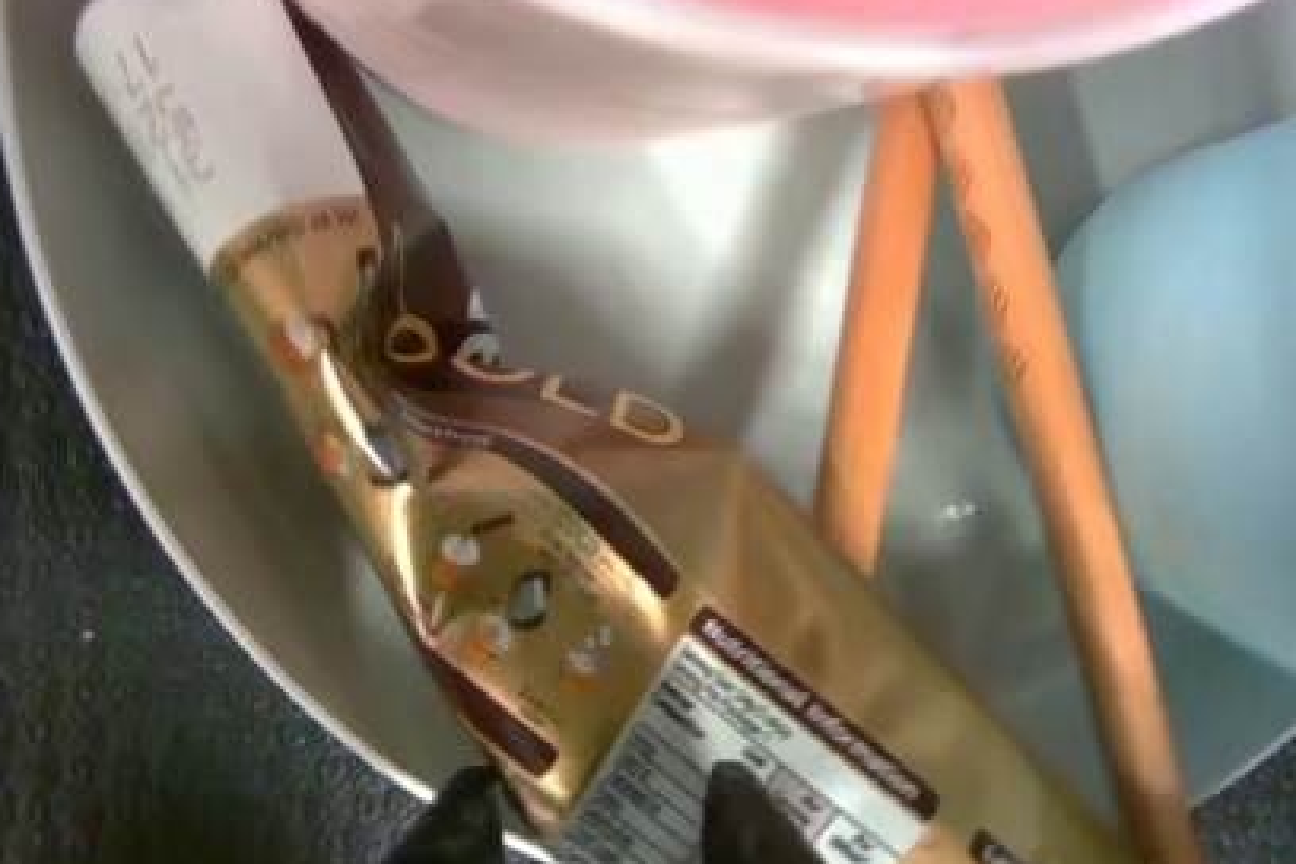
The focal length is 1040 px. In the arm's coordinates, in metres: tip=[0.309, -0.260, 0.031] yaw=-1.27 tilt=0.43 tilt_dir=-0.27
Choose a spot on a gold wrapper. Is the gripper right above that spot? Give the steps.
Gold wrapper: at (544, 567)
Spot straight below the gripper: (601, 817)
Gap right in the picture ≈ -0.006 m
Gap up in the picture ≈ 0.024 m
Picture right, in the arm's axes = (cos(yaw), sin(yaw)) = (cos(-1.27), sin(-1.27)) = (0.296, -0.955)
Picture up, in the arm's axes = (-sin(yaw), cos(yaw)) = (0.955, 0.296)
Move = gap right × picture right + gap up × picture up = -0.006 × (0.296, -0.955) + 0.024 × (0.955, 0.296) = (0.021, 0.013) m
New position = tip + move = (0.309, -0.260) + (0.021, 0.013) = (0.330, -0.247) m
Length of the move = √(0.021² + 0.013²) = 0.025 m
Lined up (within 0.02 m)? 0.025 ≥ 0.02, so no
